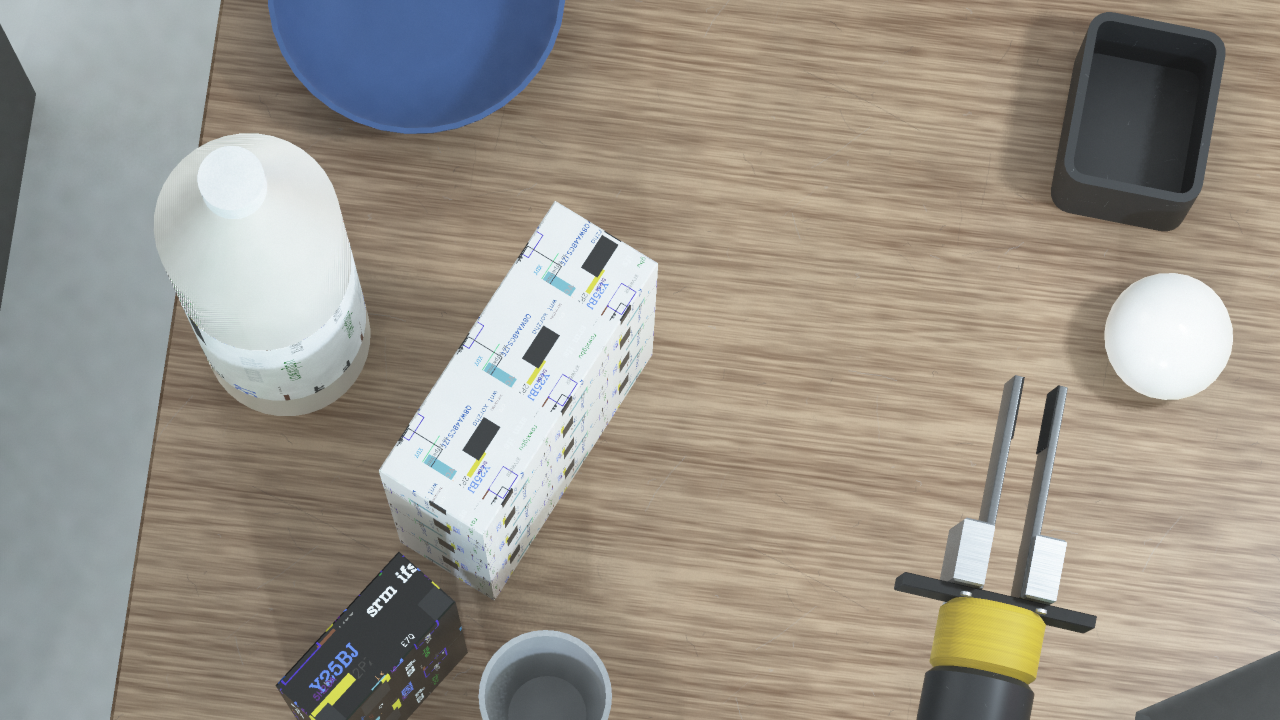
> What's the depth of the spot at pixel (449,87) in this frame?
about 198 cm
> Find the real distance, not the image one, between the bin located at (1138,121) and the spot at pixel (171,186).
about 56 cm
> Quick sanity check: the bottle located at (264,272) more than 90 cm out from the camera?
yes
